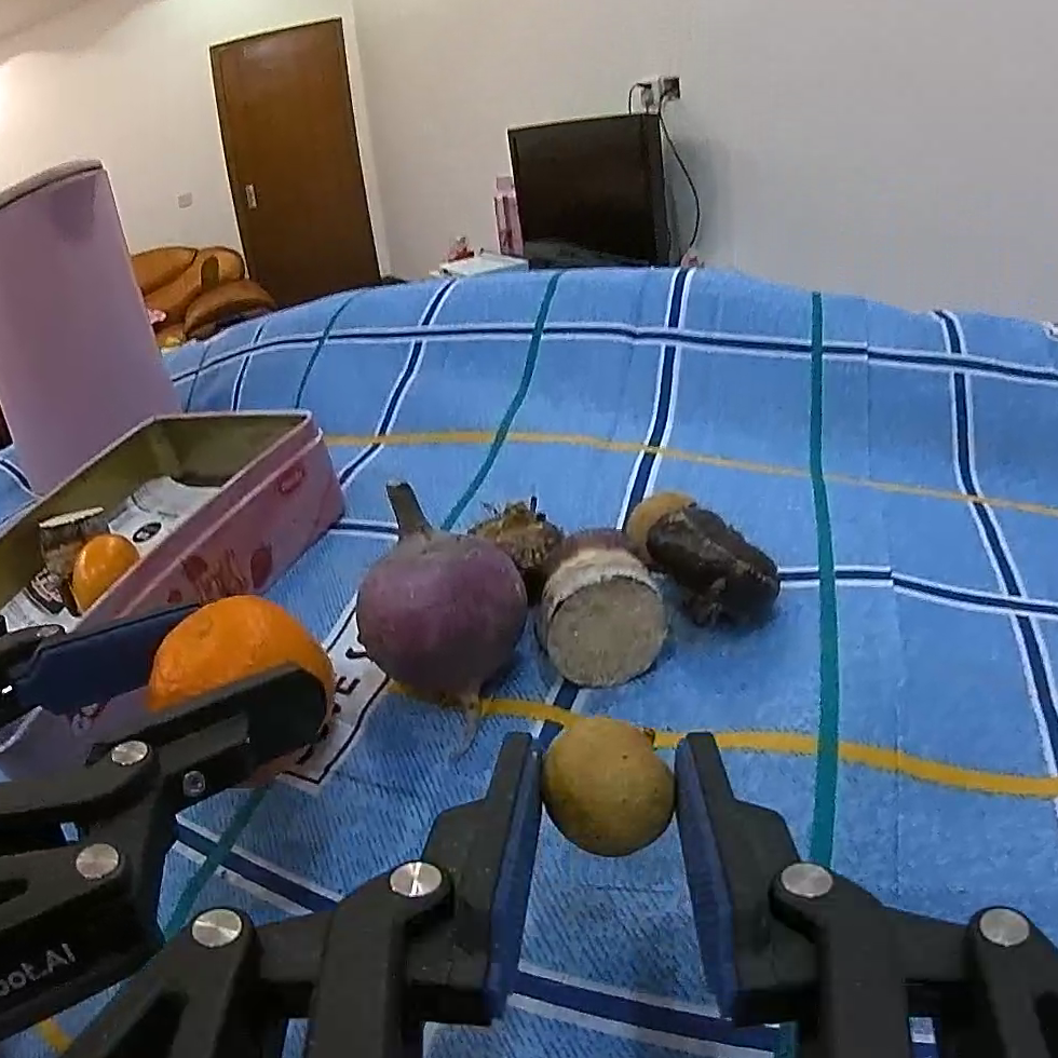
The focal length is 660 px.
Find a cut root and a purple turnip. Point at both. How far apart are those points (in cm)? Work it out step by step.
Cut root: pixel (604, 616), depth ≈ 18.8 cm
Purple turnip: pixel (439, 602), depth ≈ 17.7 cm
Offset in the image plane ≈ 4.5 cm
Depth offset = 18.8 - 17.7 = 1.1 cm
Straight-line distance = √(offset in the image plane² + depth offset²) = √(4.5² + 1.1²) = 4.6 cm
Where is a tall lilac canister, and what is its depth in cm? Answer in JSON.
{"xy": [65, 324], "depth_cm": 29.2}
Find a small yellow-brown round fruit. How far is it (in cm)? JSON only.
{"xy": [609, 786], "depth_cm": 11.0}
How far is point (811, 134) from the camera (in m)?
1.18
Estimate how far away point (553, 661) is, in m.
0.20
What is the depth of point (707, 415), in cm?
32.0
